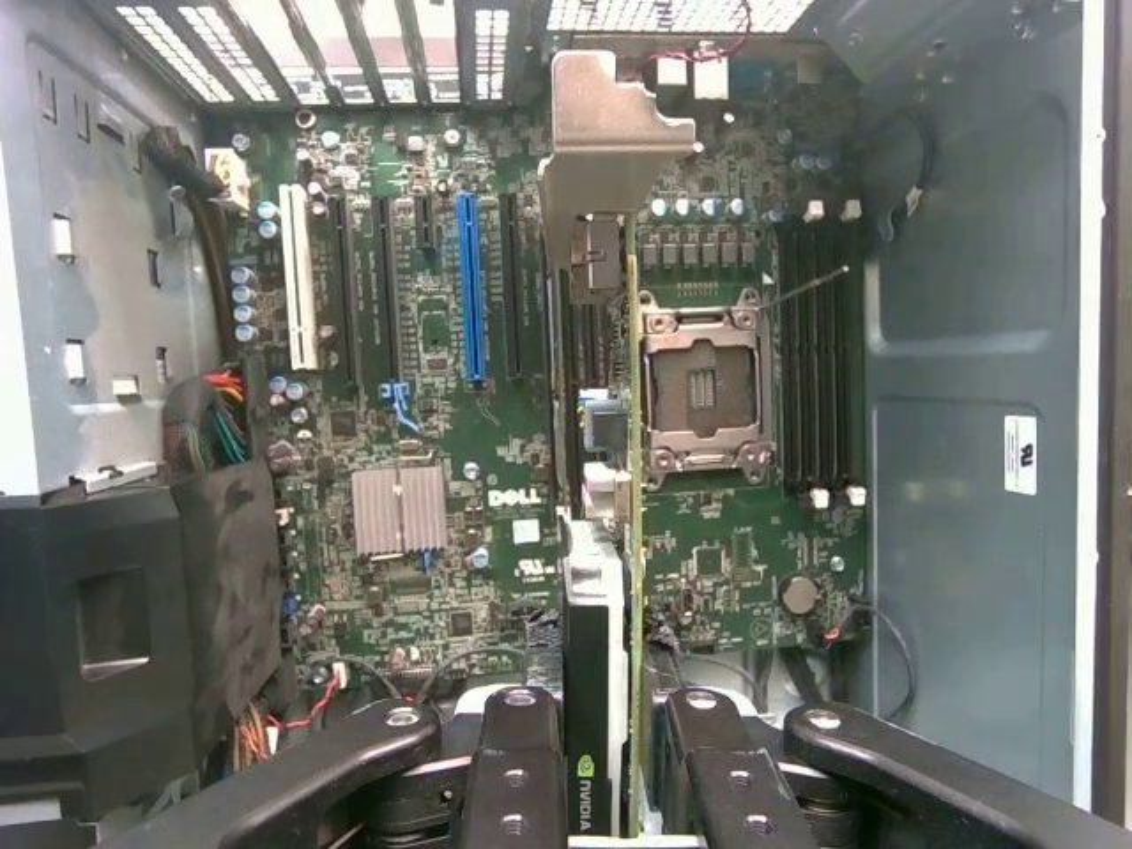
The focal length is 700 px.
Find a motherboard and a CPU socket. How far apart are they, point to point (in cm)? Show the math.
Motherboard: at (402, 310), depth ~ 34.5 cm
CPU socket: at (710, 416), depth ~ 36.4 cm
Offset in the image plane ~ 16.5 cm
Depth offset = 36.4 - 34.5 = 1.9 cm
Straight-line distance = sqrt(offset in the image plane**2 + depth offset**2) = sqrt(16.5**2 + 1.9**2) = 16.6 cm
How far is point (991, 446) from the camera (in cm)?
28.4
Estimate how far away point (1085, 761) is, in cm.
23.9
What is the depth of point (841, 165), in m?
0.363
